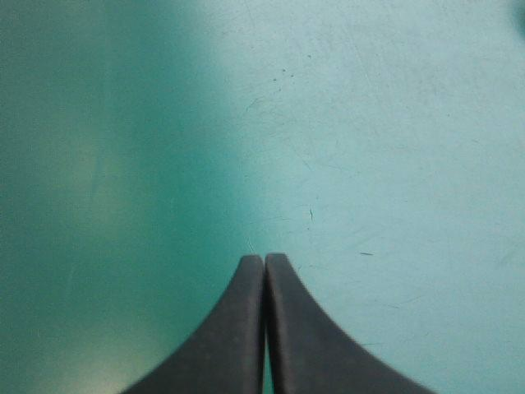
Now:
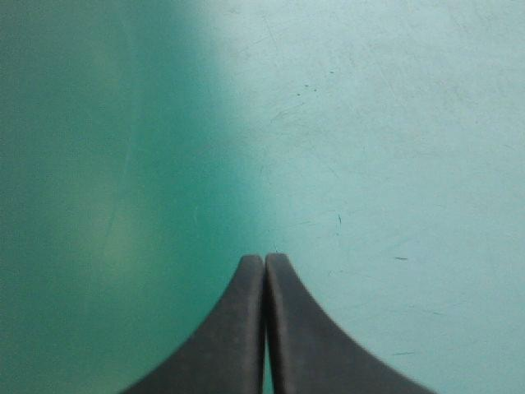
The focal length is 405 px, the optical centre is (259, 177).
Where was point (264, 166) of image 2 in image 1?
[239, 157]
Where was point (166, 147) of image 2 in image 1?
[140, 134]
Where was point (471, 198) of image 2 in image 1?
[436, 195]
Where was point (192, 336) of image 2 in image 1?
on the gripper
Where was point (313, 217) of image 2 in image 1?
[286, 211]
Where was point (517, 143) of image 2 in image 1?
[484, 139]
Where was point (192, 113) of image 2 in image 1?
[167, 97]
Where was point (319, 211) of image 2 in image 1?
[291, 205]
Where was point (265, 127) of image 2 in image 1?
[241, 115]
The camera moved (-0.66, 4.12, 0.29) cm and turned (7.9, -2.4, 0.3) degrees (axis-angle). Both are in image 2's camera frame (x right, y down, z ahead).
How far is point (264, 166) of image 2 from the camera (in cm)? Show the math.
Same point in image 1: (239, 157)
Lens distortion: small
With the camera's turn undone = (239, 157) rotated by (-7.9, 2.4, -0.3) degrees = (256, 213)
Shift in y = 213 - 166 = 47 px
Pixels from centre = 213 - 177 = 36 px
Depth = (focal length * move down - pixels from centre * move ahead) / shift = (405 * 4.12 - 36 * 0.29) / 47 = (1668.6 - 10.44) / 47 = 1658.16 / 47 = 35.3 cm
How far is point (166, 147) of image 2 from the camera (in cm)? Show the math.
Same point in image 1: (140, 134)
Lens distortion: small
With the camera's turn undone = (140, 134) rotated by (-7.9, 2.4, -0.3) degrees = (159, 191)
Shift in y = 191 - 147 = 44 px
Pixels from centre = 191 - 177 = 14 px
Depth = (focal length * move down - pixels from centre * move ahead) / shift = (405 * 4.12 - 14 * 0.29) / 44 = (1668.6 - 4.06) / 44 = 1664.54 / 44 = 37.8 cm
